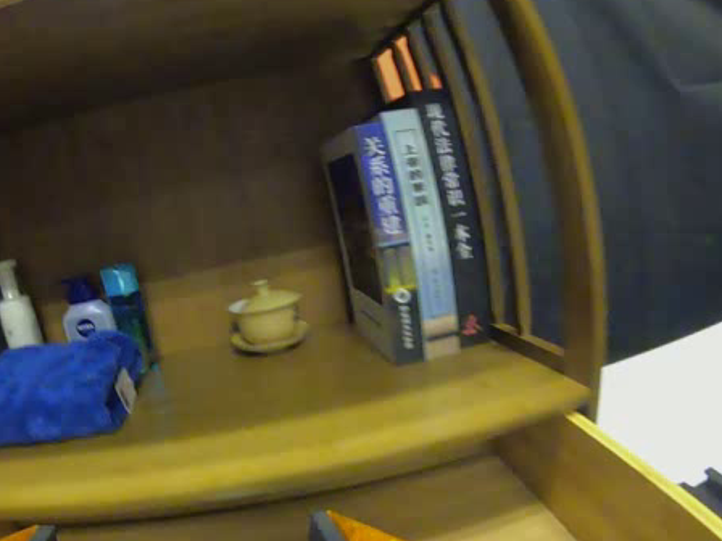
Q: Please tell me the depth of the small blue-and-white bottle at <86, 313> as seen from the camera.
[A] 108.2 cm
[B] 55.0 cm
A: B
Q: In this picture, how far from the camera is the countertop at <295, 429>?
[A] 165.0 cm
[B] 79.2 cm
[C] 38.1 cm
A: C
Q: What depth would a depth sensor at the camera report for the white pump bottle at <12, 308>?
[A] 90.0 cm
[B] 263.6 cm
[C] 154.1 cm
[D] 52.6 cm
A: D
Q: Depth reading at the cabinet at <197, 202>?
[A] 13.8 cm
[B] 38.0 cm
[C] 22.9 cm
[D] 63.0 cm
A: D
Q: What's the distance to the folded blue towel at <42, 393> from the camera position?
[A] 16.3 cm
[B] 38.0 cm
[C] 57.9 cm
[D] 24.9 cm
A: B
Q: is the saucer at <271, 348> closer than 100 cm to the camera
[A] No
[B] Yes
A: B
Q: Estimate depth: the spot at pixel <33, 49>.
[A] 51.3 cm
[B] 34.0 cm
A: B
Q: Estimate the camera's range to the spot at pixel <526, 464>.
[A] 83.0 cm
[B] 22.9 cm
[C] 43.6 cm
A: C
